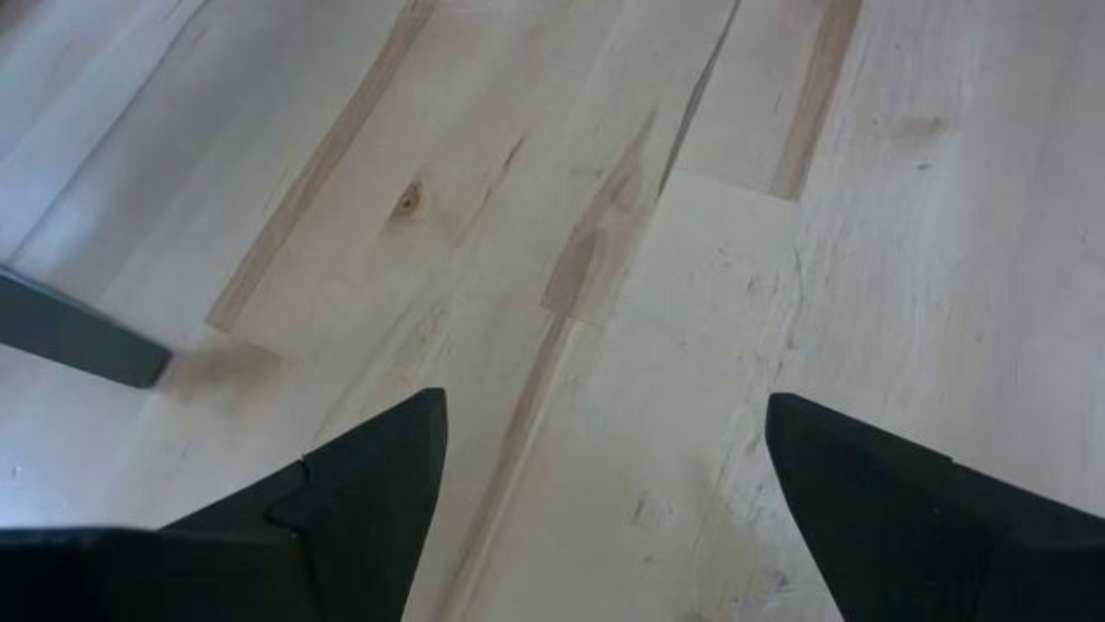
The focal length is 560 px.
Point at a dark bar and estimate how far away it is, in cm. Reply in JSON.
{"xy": [78, 329], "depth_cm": 15.5}
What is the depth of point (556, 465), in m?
0.159
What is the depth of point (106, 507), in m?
0.169
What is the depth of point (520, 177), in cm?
19.7
